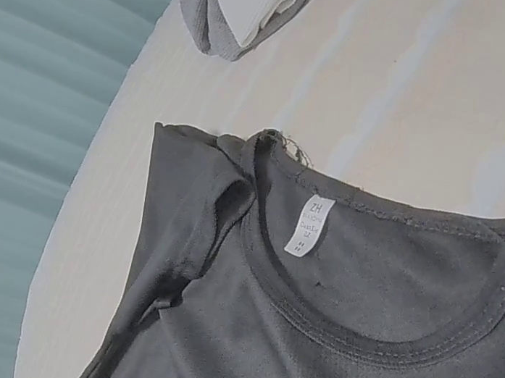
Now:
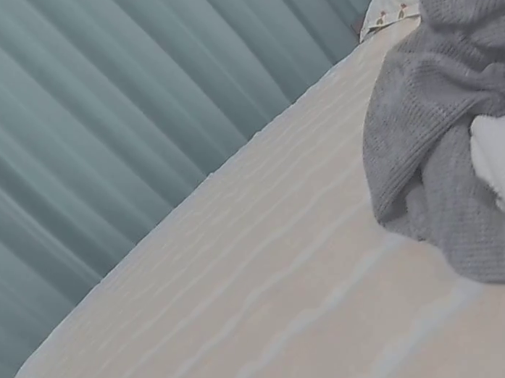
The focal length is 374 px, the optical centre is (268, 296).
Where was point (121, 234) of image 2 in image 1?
[76, 146]
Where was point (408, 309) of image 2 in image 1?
[211, 87]
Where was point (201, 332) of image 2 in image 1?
[135, 158]
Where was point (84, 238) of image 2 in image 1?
[46, 161]
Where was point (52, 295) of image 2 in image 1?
[36, 221]
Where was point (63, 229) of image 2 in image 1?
[26, 160]
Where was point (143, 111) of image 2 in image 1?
[59, 33]
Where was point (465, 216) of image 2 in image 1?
[218, 32]
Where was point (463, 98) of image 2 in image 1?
out of view
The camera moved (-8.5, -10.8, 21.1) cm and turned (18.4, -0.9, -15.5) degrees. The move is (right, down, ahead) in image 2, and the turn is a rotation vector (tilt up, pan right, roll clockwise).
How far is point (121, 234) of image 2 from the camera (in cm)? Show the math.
Match in image 1: (76, 146)
Lens distortion: too large to triangulate
Estimated depth ≈ 136.0 cm
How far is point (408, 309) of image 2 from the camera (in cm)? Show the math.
Match in image 1: (211, 87)
Lens distortion: too large to triangulate
Estimated depth ≈ 19.4 cm
